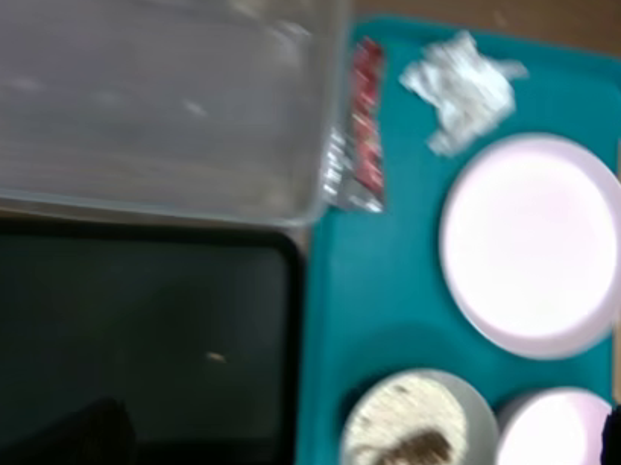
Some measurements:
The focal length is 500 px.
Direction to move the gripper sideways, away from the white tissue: left.
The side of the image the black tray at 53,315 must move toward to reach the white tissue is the right.
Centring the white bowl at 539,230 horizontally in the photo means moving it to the left.
